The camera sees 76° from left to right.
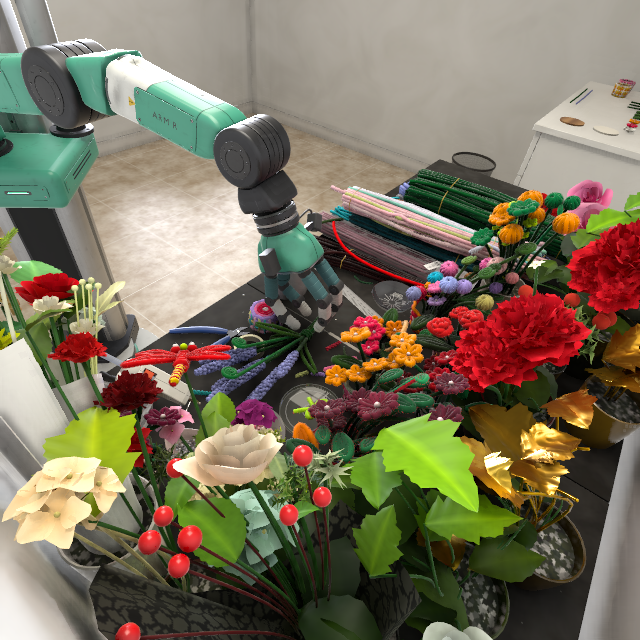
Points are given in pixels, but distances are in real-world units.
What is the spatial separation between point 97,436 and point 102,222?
7.351 ft

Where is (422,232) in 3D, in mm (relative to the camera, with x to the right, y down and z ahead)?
(193, -164, 768)

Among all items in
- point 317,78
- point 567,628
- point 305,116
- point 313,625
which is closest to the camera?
point 313,625

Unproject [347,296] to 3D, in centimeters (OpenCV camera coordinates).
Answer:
(5.0, -4.2, 73.8)

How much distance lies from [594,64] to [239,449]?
2.685 metres

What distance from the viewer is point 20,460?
25.5cm

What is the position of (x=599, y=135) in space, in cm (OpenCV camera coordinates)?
(91.6, -60.5, 134.0)

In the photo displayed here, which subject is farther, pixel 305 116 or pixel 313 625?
pixel 305 116

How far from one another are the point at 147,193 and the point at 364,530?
2.537 meters

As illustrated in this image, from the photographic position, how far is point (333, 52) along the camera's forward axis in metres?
2.853

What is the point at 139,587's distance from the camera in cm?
24.6

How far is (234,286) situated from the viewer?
1.872 metres

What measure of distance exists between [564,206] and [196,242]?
1.809 metres

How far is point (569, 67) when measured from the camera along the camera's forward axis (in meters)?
2.121

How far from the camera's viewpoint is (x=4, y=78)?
0.591 metres

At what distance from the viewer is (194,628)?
0.239 metres

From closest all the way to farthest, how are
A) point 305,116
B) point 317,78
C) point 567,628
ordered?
1. point 567,628
2. point 317,78
3. point 305,116

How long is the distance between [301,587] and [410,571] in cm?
11.2

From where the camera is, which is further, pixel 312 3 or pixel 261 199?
pixel 312 3

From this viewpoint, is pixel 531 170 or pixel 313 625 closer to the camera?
pixel 313 625

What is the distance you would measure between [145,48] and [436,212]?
8.852 ft

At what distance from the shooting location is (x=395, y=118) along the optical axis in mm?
2826

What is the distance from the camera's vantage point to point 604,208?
0.694 m
